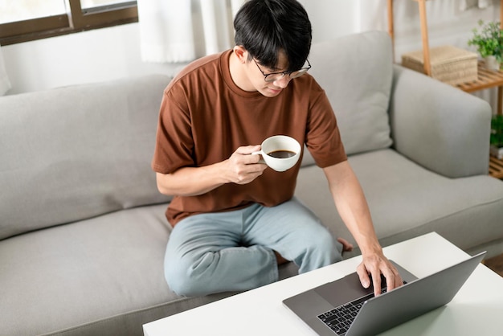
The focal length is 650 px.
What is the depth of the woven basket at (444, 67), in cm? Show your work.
Edge pixels: (401, 55), (477, 76)
Real span ≈ 35.2 cm
Span in the image = √((477 − 401)² + (76 − 55)²) = 79 px
Depth = focal length × real span ÷ span in the image = 650 × 35.2 ÷ 79 = 289.6 cm
